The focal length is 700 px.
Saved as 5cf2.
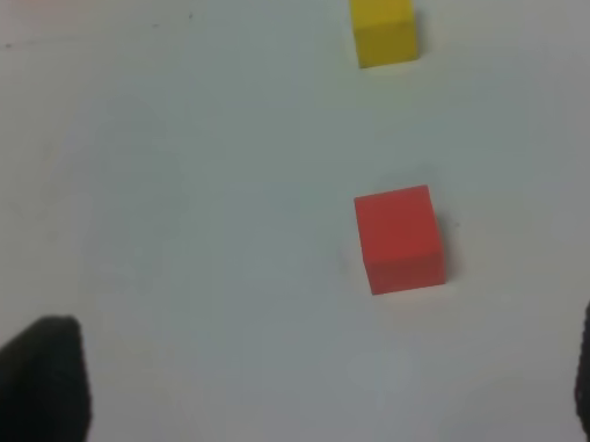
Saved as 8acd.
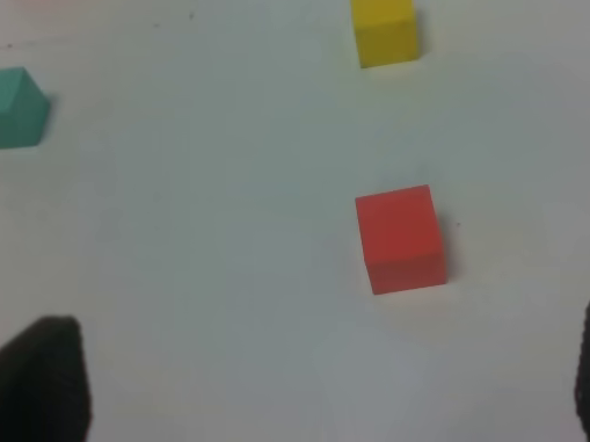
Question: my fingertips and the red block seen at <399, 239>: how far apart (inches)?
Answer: 9.8

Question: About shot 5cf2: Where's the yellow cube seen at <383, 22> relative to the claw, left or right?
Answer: right

